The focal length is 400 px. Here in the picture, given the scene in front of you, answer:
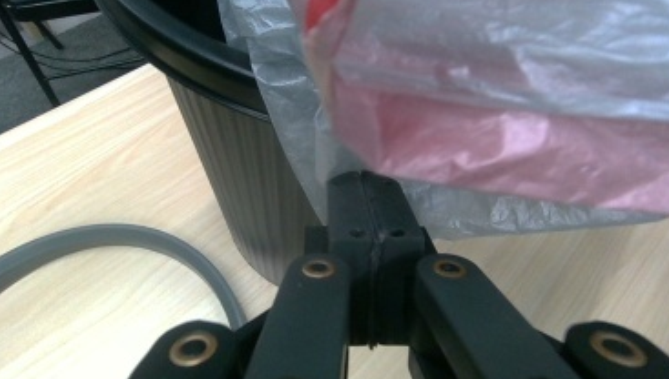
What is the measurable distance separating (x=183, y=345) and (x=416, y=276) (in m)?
0.042

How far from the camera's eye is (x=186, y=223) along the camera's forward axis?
368 mm

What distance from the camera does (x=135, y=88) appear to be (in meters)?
0.445

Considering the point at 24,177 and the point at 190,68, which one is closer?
the point at 190,68

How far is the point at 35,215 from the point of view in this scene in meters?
0.352

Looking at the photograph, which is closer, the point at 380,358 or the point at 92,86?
the point at 380,358

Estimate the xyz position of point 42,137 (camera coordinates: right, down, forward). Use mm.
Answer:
(-304, -54, 396)

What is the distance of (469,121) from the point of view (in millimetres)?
81

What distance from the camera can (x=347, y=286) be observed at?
68mm

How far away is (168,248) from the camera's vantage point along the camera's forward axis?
34.7cm

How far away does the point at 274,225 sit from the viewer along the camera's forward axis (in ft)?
0.748

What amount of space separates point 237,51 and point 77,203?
0.332 metres

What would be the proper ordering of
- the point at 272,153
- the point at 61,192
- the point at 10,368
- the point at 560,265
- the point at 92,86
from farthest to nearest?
the point at 92,86
the point at 560,265
the point at 61,192
the point at 10,368
the point at 272,153

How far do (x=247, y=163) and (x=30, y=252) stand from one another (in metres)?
0.263

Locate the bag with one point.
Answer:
(520, 81)

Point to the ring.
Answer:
(72, 243)

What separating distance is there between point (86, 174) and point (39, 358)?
17.0 cm

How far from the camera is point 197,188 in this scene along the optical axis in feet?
1.274

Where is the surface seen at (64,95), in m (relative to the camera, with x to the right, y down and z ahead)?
(-0.862, -0.300, 1.212)

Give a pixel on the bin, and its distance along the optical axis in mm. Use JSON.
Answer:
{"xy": [247, 164], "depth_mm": 183}
